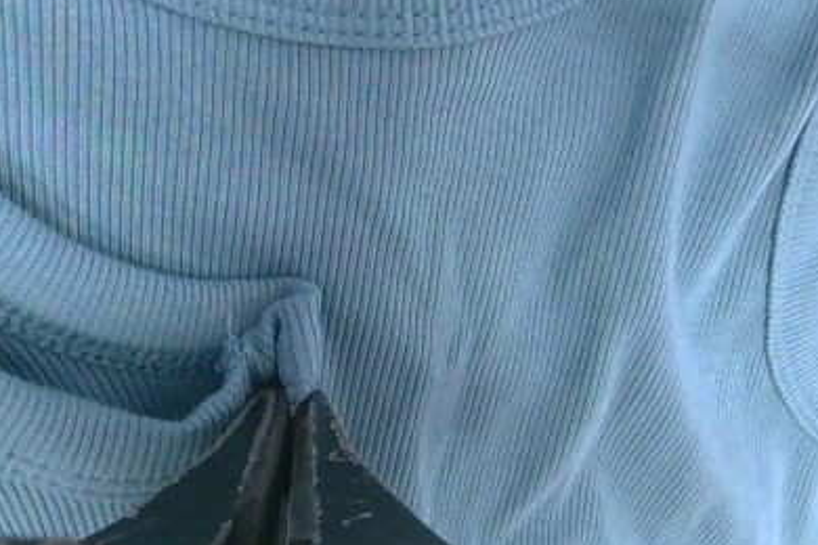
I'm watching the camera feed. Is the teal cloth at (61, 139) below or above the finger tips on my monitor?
Above.
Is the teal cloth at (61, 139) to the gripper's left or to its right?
Left.
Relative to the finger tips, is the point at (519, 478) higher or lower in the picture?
Lower.
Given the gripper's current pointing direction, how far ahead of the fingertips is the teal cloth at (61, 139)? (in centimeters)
1.7 centimeters.
